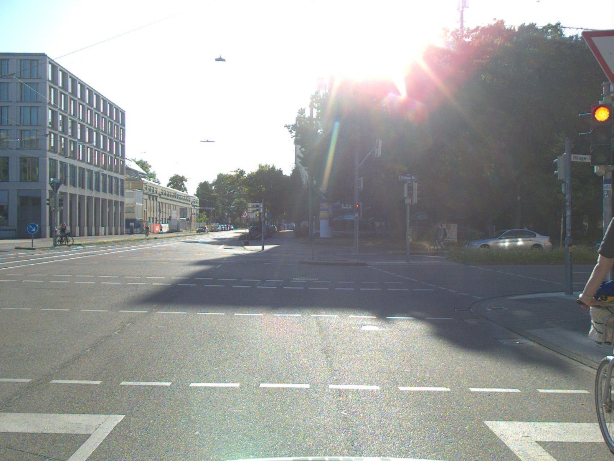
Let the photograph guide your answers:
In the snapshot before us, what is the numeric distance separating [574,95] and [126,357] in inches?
1669

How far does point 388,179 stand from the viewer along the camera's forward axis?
43.4 meters

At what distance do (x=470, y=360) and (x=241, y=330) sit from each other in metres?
3.59

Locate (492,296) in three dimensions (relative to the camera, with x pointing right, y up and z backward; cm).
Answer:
(447, -150, -1492)

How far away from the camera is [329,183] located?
46.0 metres

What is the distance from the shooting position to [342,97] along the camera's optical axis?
48.1 metres

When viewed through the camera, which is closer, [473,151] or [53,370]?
[53,370]

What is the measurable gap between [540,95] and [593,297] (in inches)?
1612

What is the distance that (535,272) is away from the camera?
68.4 feet

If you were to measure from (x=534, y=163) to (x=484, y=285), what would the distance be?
29.1 meters

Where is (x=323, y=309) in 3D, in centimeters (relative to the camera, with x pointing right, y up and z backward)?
(32, -147, -1206)

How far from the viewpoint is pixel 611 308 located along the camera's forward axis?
427 cm

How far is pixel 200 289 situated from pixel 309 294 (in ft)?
9.09

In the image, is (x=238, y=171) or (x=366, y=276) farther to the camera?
(x=238, y=171)

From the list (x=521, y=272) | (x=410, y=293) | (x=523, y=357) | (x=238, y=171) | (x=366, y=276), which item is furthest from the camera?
(x=238, y=171)

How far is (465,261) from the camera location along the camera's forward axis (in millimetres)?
24623

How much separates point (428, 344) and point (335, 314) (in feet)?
9.65

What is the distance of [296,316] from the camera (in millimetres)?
11047

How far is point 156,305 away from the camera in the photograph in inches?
482

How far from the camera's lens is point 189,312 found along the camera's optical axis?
11.3 metres

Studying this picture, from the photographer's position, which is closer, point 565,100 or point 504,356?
point 504,356

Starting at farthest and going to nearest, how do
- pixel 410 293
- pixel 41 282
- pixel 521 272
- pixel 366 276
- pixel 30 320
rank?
pixel 521 272
pixel 366 276
pixel 41 282
pixel 410 293
pixel 30 320

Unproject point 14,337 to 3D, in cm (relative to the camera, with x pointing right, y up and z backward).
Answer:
(-403, -140, -856)
